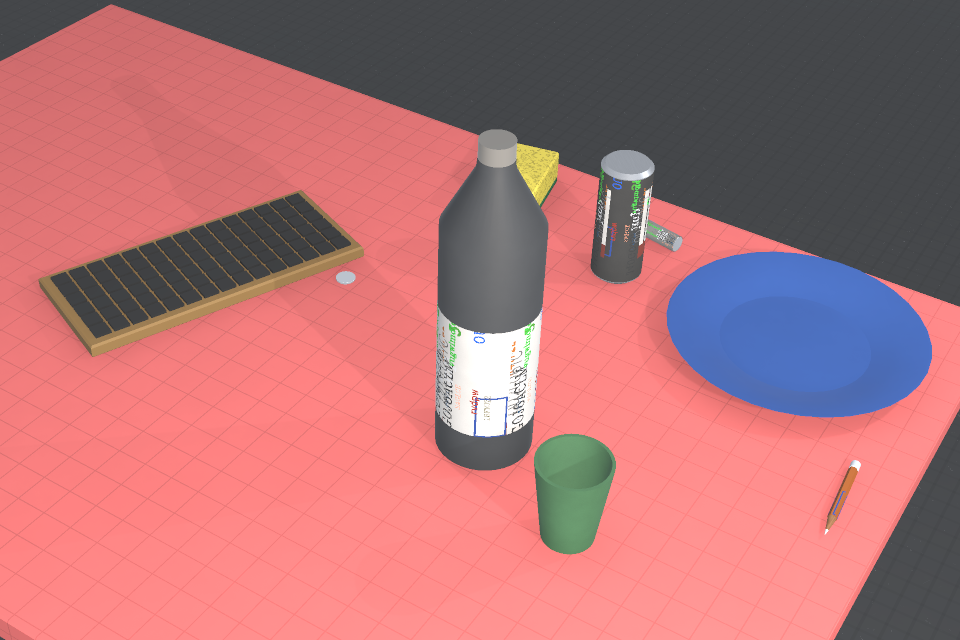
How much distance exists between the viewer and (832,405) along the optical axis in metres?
1.305

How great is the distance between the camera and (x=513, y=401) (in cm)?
120.1

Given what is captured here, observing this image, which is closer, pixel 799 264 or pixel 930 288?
pixel 799 264

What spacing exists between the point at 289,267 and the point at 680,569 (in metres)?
0.524

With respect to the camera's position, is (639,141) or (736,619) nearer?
(736,619)

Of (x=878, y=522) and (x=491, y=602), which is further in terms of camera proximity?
(x=878, y=522)

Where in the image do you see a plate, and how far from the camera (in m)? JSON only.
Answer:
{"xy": [799, 334], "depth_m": 1.401}

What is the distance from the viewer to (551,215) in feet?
5.108

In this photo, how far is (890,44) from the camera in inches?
141.85

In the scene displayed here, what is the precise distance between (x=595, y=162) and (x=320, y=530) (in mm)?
2042

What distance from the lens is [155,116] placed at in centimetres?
169.2

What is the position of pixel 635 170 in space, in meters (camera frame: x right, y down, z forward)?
(0.152, -0.146, 1.385)

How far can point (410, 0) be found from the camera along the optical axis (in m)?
3.707

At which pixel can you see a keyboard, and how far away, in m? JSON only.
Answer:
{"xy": [197, 271], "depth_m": 1.427}

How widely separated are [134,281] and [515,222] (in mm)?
488

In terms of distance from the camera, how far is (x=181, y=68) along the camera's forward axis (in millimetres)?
1786

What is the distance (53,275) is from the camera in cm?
141.9

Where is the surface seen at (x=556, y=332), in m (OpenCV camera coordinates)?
(0.075, 0.012, 1.397)

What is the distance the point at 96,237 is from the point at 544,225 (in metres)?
0.589
